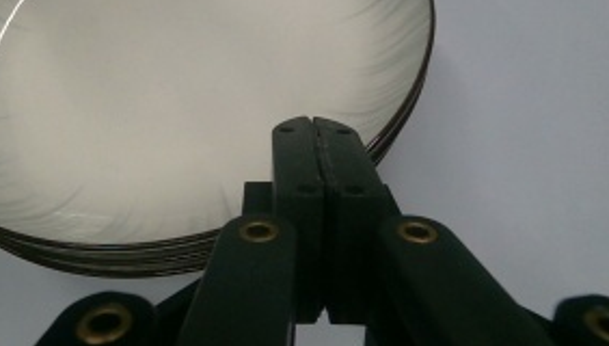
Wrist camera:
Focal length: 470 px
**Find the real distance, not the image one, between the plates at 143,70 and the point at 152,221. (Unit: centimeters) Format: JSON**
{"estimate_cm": 7.0}

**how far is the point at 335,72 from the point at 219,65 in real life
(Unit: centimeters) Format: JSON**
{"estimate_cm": 4.8}

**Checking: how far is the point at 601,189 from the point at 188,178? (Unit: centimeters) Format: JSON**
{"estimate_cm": 14.6}

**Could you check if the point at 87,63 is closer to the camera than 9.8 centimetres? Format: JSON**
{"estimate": false}

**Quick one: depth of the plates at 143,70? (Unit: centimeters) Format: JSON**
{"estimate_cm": 18.6}

